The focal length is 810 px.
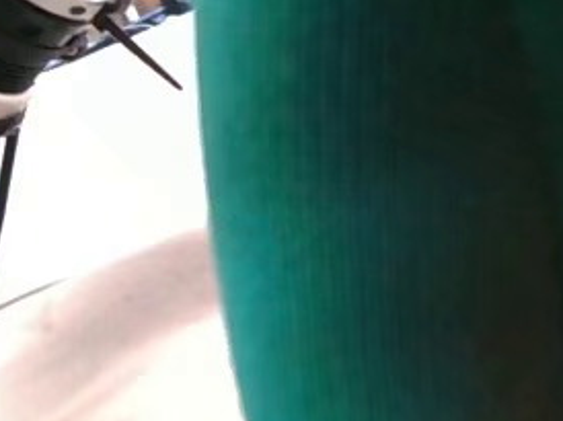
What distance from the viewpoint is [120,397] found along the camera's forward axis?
31.6 cm

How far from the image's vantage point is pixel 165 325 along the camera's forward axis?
1.112 ft

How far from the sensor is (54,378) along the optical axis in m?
0.340

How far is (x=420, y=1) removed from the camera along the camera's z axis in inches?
1.98

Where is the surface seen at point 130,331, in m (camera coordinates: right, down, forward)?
(-0.060, 0.049, 0.345)

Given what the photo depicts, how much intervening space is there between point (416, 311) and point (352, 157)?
1.2cm

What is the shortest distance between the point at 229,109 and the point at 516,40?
0.066 feet

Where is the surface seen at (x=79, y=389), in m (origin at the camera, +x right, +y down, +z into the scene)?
(-0.076, 0.068, 0.329)

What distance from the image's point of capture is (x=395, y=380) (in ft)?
0.185

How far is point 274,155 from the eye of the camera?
0.054m

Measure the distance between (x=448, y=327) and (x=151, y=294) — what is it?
1.028 feet

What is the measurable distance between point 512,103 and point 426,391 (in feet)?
0.069

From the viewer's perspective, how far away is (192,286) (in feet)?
1.162

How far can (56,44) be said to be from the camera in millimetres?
302

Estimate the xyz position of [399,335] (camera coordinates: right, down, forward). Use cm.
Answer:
(0.8, 0.9, 5.6)

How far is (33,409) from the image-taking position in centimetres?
33.0
